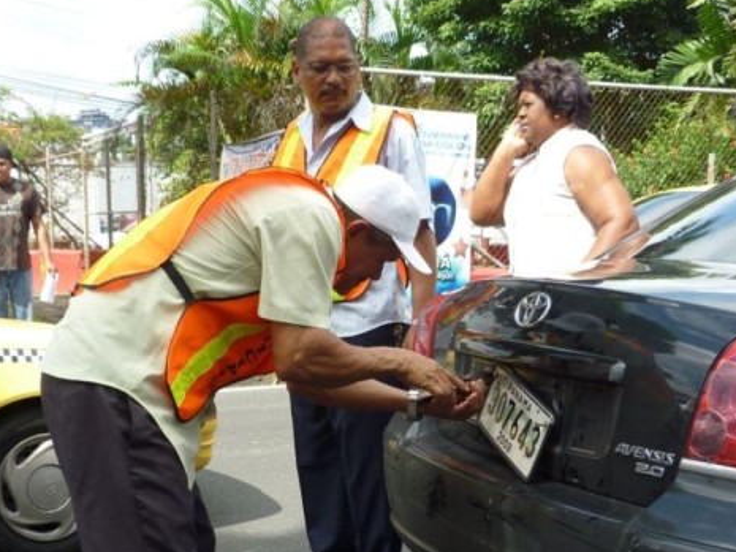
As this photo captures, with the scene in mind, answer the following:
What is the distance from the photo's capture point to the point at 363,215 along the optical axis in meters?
2.24

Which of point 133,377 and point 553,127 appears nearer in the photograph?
point 133,377

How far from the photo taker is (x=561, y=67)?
11.7 ft

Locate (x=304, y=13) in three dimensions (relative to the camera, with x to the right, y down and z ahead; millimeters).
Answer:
(-804, -3337, 13079)

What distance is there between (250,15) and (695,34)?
17103 mm

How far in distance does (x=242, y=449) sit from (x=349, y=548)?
7.47 feet

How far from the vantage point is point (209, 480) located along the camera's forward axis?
499 centimetres

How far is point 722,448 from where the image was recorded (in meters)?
1.91

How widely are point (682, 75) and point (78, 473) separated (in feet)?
57.3

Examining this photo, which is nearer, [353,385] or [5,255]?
[353,385]

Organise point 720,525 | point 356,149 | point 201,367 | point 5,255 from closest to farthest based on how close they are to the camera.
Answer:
point 720,525, point 201,367, point 356,149, point 5,255

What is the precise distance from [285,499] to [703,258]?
2.63 metres

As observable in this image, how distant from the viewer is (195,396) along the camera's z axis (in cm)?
218

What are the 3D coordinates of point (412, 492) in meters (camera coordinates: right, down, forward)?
(0.12, 0.56, 2.67)

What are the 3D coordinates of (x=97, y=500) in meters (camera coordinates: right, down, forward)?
(-0.55, 0.46, 2.11)

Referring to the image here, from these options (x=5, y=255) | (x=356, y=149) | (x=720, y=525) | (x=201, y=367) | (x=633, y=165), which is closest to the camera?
(x=720, y=525)

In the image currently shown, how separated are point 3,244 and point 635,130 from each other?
5.72 m

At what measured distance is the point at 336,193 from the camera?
2.28 m

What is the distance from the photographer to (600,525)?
2024mm

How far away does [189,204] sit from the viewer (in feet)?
7.05

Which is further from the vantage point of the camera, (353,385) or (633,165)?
(633,165)

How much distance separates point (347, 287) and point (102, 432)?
70 cm

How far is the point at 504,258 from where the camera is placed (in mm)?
9399
